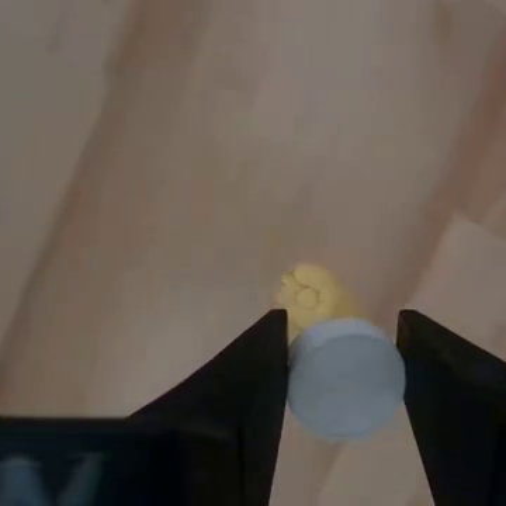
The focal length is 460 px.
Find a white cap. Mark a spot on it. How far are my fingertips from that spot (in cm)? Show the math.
Where the fingertips would meet: pixel (348, 337), depth ≈ 11.0 cm
White cap: pixel (349, 380), depth ≈ 9.6 cm
Ahead = object depth - fingertip depth = 9.6 - 11.0 = -1.4 cm
Right of the fingertips ≈ -0.1 cm
Down from the fingertips ≈ 0.7 cm
Straight-line distance = √(ahead² + right² + down²) = √((-1.4)² + (-0.1)² + 0.7²) = 1.6 cm
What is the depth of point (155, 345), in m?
0.171
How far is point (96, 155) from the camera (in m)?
0.155
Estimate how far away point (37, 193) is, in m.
0.153
